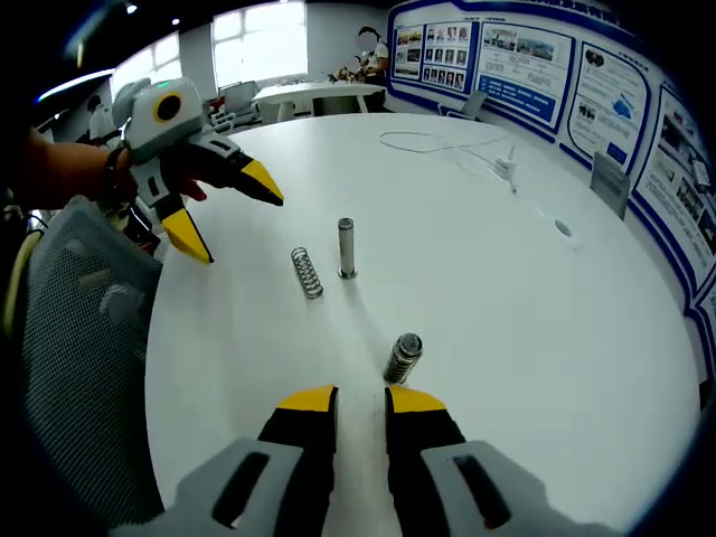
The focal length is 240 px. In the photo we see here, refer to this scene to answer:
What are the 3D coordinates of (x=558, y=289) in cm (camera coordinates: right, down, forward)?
(23.5, 1.5, 21.1)

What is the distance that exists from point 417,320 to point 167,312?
0.243 m

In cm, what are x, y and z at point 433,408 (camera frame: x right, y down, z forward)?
(2.7, 5.1, 7.9)

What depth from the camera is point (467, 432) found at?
12.7cm

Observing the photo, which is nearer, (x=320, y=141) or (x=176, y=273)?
(x=176, y=273)

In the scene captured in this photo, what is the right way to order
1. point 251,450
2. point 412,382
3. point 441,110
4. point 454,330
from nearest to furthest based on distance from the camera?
point 251,450 < point 412,382 < point 454,330 < point 441,110

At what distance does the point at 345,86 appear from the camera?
1.562 meters

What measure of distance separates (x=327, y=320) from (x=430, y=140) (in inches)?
20.37

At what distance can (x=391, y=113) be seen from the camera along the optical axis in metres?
0.687

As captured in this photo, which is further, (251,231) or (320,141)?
(320,141)

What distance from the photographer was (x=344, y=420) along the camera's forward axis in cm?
13.6

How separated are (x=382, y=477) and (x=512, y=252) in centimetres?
26.9

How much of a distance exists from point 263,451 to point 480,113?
299.4 cm

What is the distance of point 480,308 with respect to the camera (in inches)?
7.65

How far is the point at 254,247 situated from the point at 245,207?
9.2 centimetres

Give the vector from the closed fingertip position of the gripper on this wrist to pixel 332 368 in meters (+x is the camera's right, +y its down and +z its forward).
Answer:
(-0.025, 0.004, 0.034)

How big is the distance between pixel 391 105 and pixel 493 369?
4.724 metres

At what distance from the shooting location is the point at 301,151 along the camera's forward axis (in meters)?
0.413

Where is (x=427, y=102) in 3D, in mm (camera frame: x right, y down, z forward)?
(945, -2528, 2637)

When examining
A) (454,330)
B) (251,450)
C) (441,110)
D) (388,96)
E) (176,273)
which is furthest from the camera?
(388,96)

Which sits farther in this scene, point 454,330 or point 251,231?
point 251,231

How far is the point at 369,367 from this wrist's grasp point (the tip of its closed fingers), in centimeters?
3.5

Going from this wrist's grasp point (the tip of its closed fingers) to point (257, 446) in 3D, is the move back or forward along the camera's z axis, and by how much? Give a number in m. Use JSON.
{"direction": "back", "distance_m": 0.077}

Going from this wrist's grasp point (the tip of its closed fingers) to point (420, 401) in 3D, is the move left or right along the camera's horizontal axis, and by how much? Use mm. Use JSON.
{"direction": "right", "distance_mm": 20}

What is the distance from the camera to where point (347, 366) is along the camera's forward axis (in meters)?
0.161

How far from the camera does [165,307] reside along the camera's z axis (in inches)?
7.10

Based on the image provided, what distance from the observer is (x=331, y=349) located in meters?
0.169
